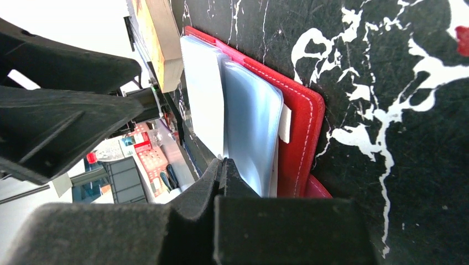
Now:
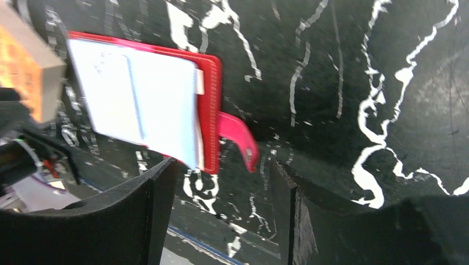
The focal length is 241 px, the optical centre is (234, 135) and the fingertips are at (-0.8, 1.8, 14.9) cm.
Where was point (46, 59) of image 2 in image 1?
[171, 50]
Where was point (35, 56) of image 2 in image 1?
[162, 46]
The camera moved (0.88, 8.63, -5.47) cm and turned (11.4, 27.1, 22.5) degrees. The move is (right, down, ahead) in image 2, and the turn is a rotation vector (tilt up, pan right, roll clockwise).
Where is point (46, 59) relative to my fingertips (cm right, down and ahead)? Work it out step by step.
Match in image 1: (171, 50)
Lens distortion: small
With the camera's turn undone = (171, 50) rotated by (-11.4, -27.1, -22.5) degrees = (-1, 147)
Disparity in y = 147 - 59 = 88 px
Pixels from centre = 147 - 135 = 12 px
Depth = (focal length * move down - pixels from centre * move ahead) / disparity = (241 * 8.63 - 12 * (-5.47)) / 88 = (2079.83 - (-65.64)) / 88 = 2145.47 / 88 = 24.4 cm
Right of the camera ~ -19.4 cm
Down from the camera ~ -7.7 cm
Offset = (right, down, depth) - fingertips = (-19.4, -7.7, 24.4) - (-0.8, 1.8, 14.9) = (-18.6, -9.5, 9.5) cm
Between the fingers? no
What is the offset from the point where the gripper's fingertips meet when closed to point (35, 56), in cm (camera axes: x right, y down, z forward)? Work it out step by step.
Match in image 1: (162, 46)
Lens distortion: small
With the camera's turn undone = (162, 46) rotated by (-11.4, -27.1, -22.5) degrees = (-18, 146)
Disparity in y = 146 - 56 = 90 px
Pixels from centre = 146 - 135 = 11 px
Depth = (focal length * move down - pixels from centre * move ahead) / disparity = (241 * 8.63 - 11 * (-5.47)) / 90 = (2079.83 - (-60.17)) / 90 = 2140 / 90 = 23.8 cm
Right of the camera ~ -20.1 cm
Down from the camera ~ -7.9 cm
Offset = (right, down, depth) - fingertips = (-20.1, -7.9, 23.8) - (-0.8, 1.8, 14.9) = (-19.3, -9.7, 8.9) cm
Between the fingers? no
